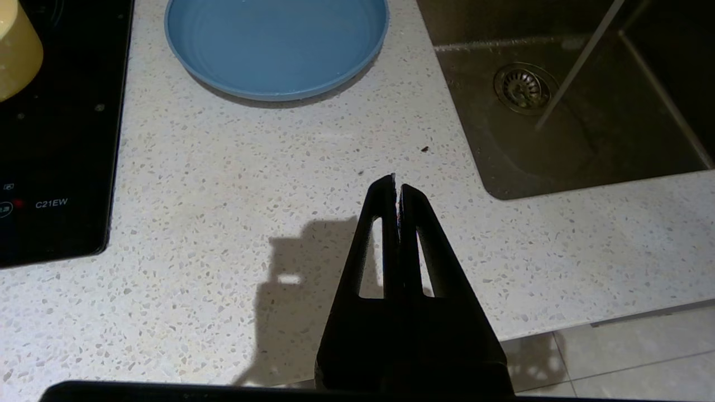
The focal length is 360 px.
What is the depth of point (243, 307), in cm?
24.9
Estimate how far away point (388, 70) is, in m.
0.34
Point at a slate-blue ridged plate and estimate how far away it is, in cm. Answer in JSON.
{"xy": [276, 44], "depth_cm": 34.2}
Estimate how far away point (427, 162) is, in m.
0.30
